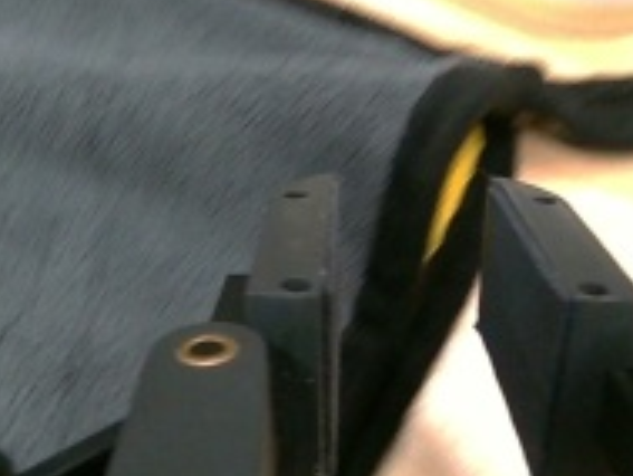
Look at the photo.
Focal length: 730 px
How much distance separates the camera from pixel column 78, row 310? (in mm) Approx. 118 mm
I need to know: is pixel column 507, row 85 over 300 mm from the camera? No
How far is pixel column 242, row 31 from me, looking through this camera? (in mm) Approx. 173 mm
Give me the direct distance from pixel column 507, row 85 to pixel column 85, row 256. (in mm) Approx. 86 mm
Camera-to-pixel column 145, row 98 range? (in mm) Approx. 157 mm
